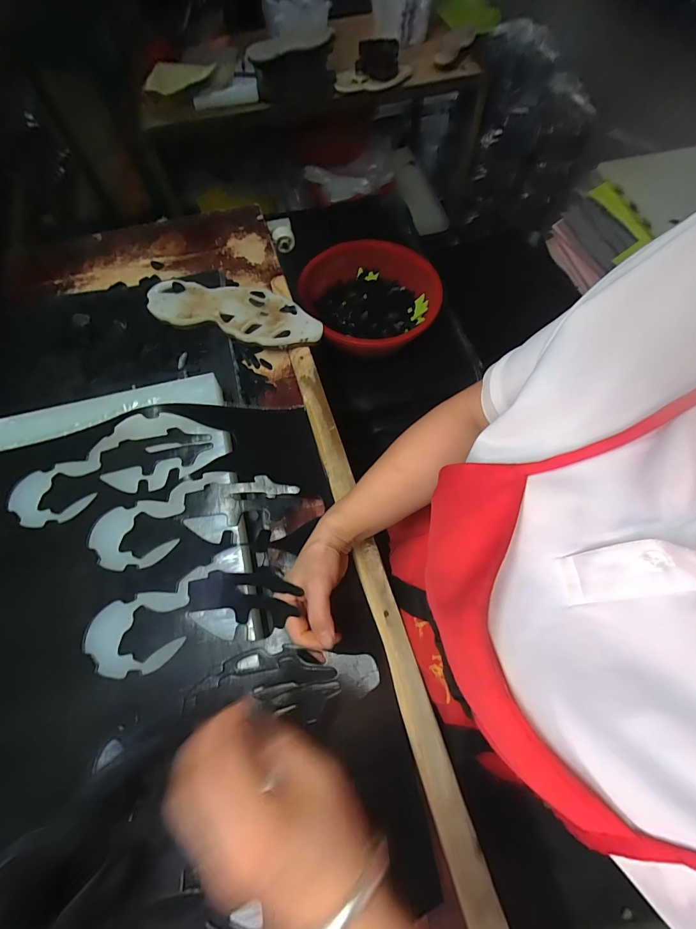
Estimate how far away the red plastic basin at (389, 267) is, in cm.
110.6
